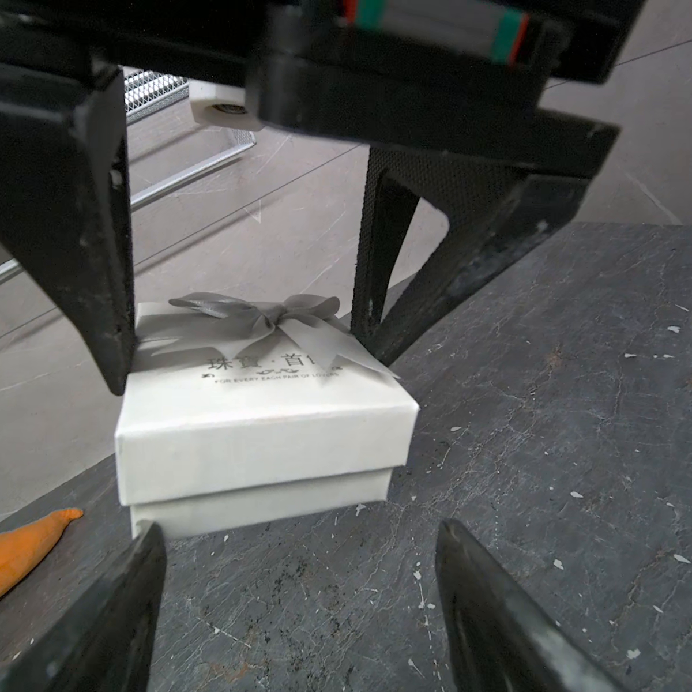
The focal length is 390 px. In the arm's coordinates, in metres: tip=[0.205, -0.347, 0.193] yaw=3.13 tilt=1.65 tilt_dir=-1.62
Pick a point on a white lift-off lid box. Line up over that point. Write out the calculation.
White lift-off lid box: pixel (262, 432)
Spot straight below the gripper: (300, 549)
Gap right in the picture ≈ 0.002 m
Gap up in the picture ≈ 0.007 m
Picture right, in the arm's axes = (cos(yaw), sin(yaw)) = (cos(3.13), sin(3.13)) = (-1.000, 0.012)
Picture up, in the arm's axes = (-sin(yaw), cos(yaw)) = (-0.012, -1.000)
Move = gap right * picture right + gap up * picture up = 0.002 * (-1.000, 0.012) + 0.007 * (-0.012, -1.000) = (-0.002, -0.007) m
Goal = tip + move = (0.205, -0.347) + (-0.002, -0.007) = (0.203, -0.354) m
Distance to move = sqrt((-0.002)^2 + (-0.007)^2) = 0.007 m
Lined up to begin with (within 0.02 m)? 0.007 < 0.02, so yes
